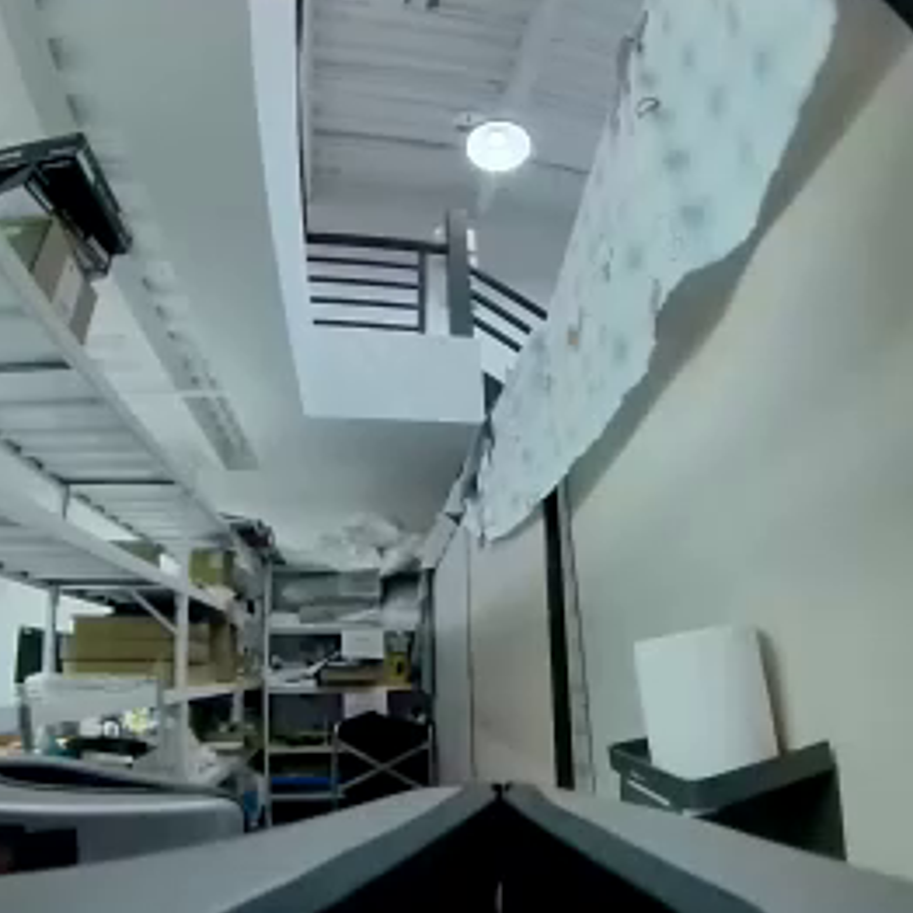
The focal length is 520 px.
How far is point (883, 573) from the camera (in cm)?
25.9
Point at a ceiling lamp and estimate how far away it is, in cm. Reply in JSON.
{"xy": [496, 148], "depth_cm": 356.1}
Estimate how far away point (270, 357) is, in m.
2.307
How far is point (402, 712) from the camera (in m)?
3.480
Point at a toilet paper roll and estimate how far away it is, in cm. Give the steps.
Location: (705, 698)
Endpoints: (646, 713), (763, 693)
Span in the image = sqrt((763 - 646)^2 + (713 - 693)^2) = 119 px
Real span ≈ 8.5 cm
Distance from the camera = focal length * real span / span in the image = 520 * 8.5 / 119 = 37.1 cm
